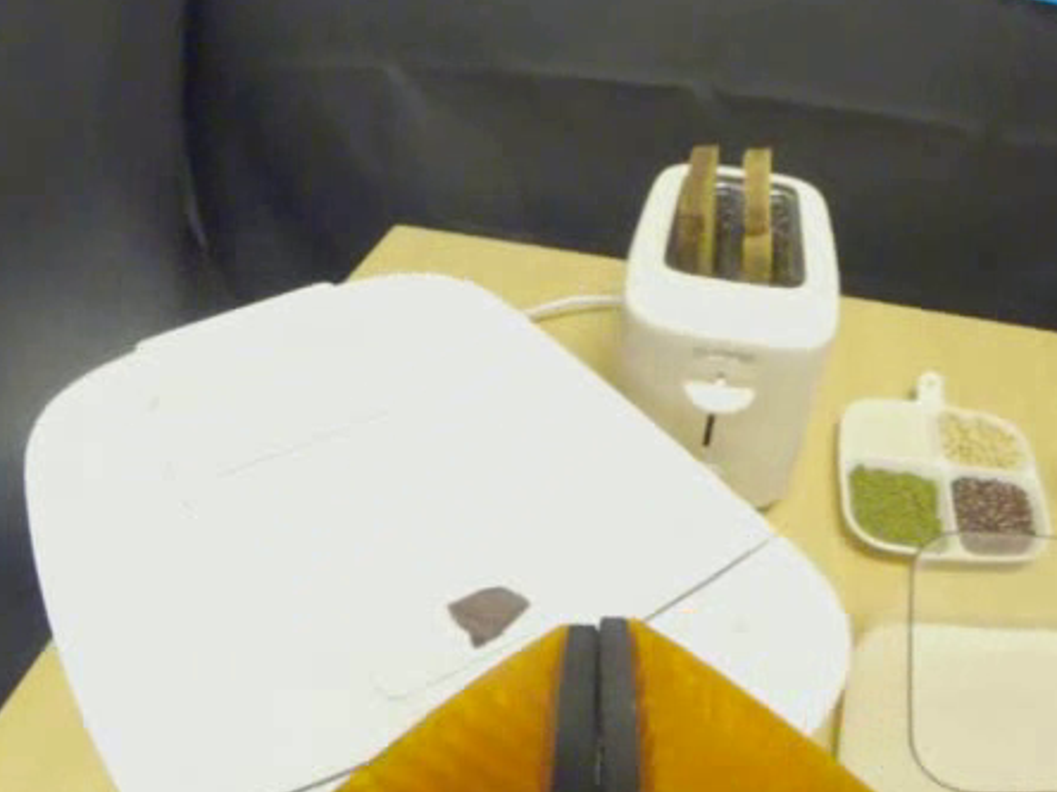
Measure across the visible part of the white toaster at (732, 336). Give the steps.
Real size ≈ 12.5 cm
Opposite edges: (623, 324), (827, 347)
Size in pixels = sqrt((827 - 623)^2 + (347 - 324)^2) = 205 px
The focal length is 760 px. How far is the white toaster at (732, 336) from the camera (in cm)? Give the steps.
Distance from the camera = focal length * real size / size in pixels = 760 * 12.5 / 205 = 46.3 cm
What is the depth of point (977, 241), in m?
0.814
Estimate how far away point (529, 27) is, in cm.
78.2
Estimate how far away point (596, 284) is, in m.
0.804
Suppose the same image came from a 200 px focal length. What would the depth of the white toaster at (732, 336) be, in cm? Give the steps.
Distance from the camera = focal length * real size / size in pixels = 200 * 12.5 / 205 = 12.2 cm
